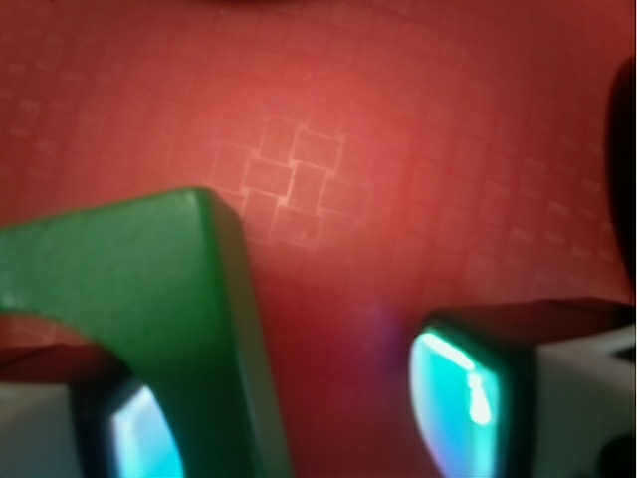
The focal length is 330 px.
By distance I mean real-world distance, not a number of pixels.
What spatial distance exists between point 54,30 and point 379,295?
0.315ft

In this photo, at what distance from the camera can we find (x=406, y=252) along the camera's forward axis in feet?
0.228

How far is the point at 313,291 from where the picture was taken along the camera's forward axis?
0.223 ft

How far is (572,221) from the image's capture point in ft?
0.237

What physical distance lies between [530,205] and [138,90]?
0.091 metres

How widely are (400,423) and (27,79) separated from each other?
0.113 meters

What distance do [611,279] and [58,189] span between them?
0.421ft

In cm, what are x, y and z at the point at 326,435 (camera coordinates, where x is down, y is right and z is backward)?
(4.0, 0.5, -6.7)

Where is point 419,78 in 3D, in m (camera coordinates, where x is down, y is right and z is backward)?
(-0.037, 0.026, -0.072)

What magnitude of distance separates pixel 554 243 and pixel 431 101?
4.3 centimetres

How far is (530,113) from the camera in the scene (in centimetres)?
7.3

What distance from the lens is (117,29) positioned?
0.228ft

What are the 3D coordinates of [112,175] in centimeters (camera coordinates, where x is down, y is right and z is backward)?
(-1.4, -4.0, -6.7)

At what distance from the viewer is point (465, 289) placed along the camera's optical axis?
7.0 centimetres

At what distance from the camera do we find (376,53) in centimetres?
7.2

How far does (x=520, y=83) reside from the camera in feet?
0.242

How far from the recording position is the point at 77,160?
67mm

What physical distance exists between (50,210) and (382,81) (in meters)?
0.077
